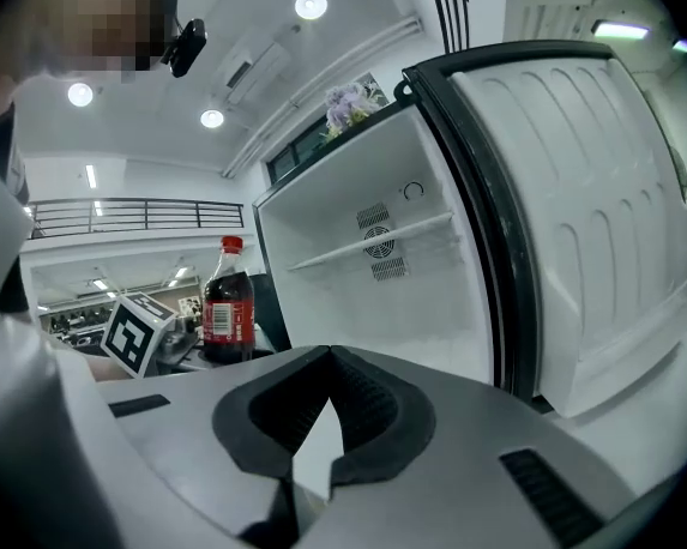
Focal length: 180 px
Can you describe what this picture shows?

A wide-angle view over a gripper's dark jaws shows an open, empty white compartment with a dark-edged door, a bottle of dark drink and a cube with black-and-white markers, in a bright room with a railed upper level.

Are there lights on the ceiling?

Yes, there are several.

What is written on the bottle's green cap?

The cap is red, not green.

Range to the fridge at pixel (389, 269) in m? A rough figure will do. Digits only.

0.5

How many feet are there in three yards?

There are 9 feet in three yards.

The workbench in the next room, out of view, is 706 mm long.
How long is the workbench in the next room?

706 mm

